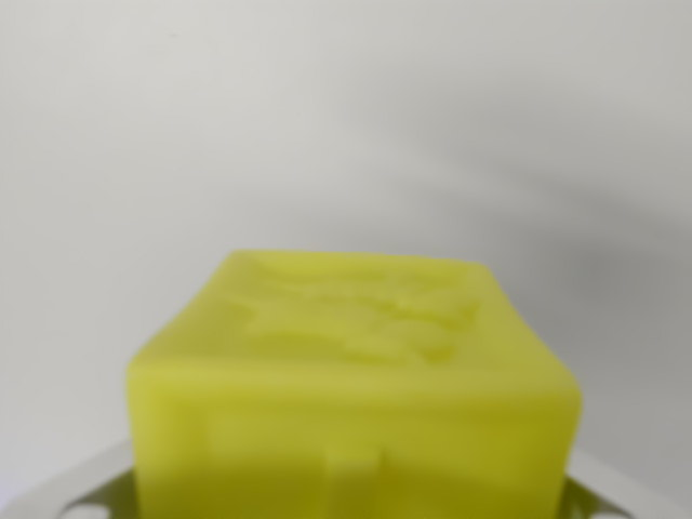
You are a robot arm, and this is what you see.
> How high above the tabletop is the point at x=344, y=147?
0.000 m
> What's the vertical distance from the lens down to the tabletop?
0.328 m
